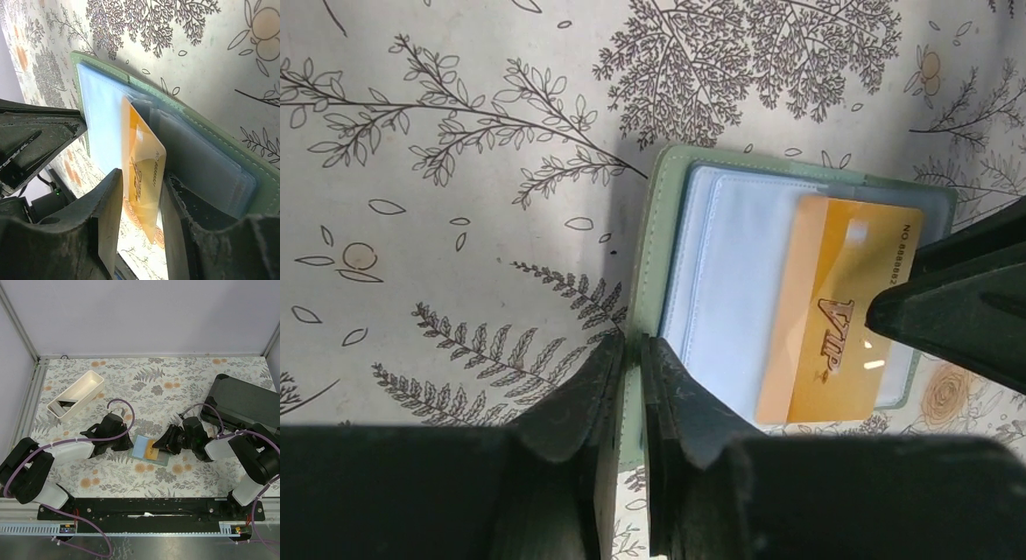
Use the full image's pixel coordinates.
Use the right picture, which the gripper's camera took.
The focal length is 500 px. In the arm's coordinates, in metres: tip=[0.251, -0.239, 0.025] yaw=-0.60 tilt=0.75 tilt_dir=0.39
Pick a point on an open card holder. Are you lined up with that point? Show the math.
Open card holder: pixel (656, 257)
Spot straight below the gripper: (631, 345)
Gap right in the picture ≈ 0.009 m
Gap up in the picture ≈ 0.026 m
Picture right, in the arm's axes = (cos(yaw), sin(yaw)) = (cos(-0.60), sin(-0.60)) = (0.825, -0.565)
Picture up, in the arm's axes = (-sin(yaw), cos(yaw)) = (0.565, 0.825)
Move = gap right × picture right + gap up × picture up = 0.009 × (0.825, -0.565) + 0.026 × (0.565, 0.825) = (0.022, 0.016) m
Goal = tip + move = (0.251, -0.239) + (0.022, 0.016) = (0.273, -0.223) m
Distance to move = √(0.022² + 0.016²) = 0.027 m
Lined up (within 0.02 m)? 0.027 ≥ 0.02, so no
